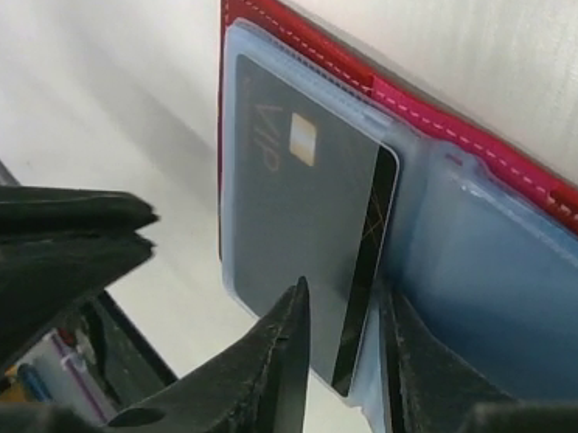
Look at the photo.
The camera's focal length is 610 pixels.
farther target (point column 78, row 292, point column 451, row 98) ... Point column 78, row 292.
distance from camera to point column 462, row 351 ... 12.9 centimetres.
more distant: point column 101, row 53 or point column 157, row 264 ... Point column 157, row 264.
shallower of point column 459, row 368 and point column 257, row 180 ... Point column 459, row 368.
point column 257, row 180 distance from point column 462, row 351 ... 7.2 centimetres.
line length point column 157, row 264 to point column 101, row 53 ... 9.7 centimetres.
